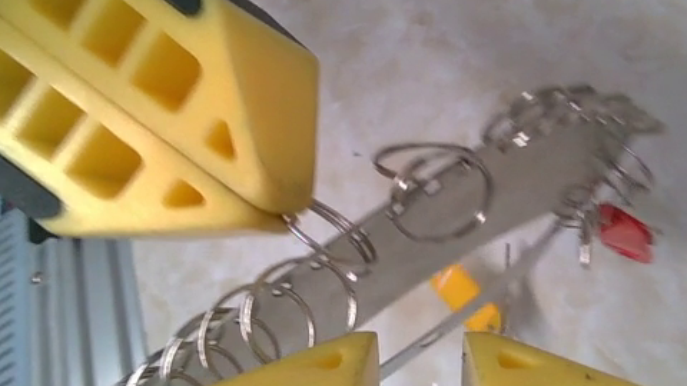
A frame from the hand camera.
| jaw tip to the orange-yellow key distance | 20 cm |
